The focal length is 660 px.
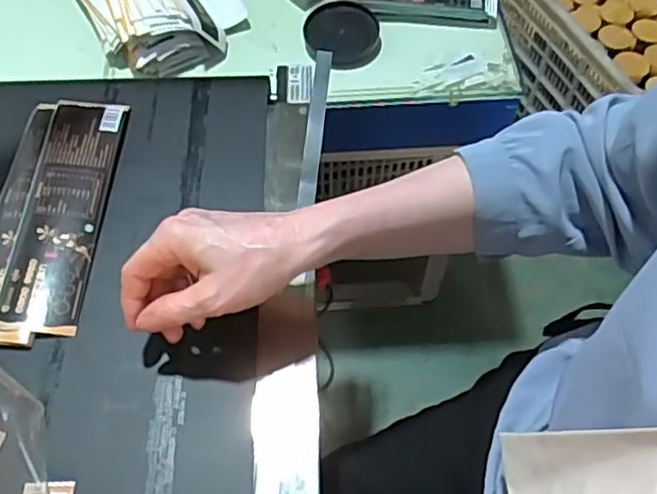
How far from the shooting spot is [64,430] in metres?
0.469

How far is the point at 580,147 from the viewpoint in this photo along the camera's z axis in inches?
17.69

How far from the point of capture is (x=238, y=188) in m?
0.580

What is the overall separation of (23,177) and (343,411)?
0.742 meters

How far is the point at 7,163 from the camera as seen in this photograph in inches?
23.15

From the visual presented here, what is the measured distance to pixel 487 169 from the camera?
0.462 m

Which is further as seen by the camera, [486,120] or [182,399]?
[486,120]

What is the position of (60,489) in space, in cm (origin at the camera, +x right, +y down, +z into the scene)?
(-18.1, 16.3, 44.8)

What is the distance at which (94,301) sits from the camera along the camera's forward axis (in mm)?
524

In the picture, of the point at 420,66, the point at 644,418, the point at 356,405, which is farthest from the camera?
the point at 356,405

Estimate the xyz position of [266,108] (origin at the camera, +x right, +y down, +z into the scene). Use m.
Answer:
(-0.060, -0.135, 0.632)

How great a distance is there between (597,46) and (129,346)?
106.3 cm

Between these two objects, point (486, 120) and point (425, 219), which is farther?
point (486, 120)

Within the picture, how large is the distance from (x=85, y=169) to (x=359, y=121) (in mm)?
338

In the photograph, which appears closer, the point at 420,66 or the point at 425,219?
the point at 425,219

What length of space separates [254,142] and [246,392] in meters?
0.235

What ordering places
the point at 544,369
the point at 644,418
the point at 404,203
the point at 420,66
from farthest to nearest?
1. the point at 420,66
2. the point at 544,369
3. the point at 404,203
4. the point at 644,418

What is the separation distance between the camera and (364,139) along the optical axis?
31.93 inches

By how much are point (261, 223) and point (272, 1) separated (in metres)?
0.494

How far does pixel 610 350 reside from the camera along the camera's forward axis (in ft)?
1.117

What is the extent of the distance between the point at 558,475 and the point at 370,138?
1.644 ft

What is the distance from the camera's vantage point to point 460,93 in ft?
2.480

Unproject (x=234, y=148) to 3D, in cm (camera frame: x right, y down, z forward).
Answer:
(-8.6, -9.1, 60.1)
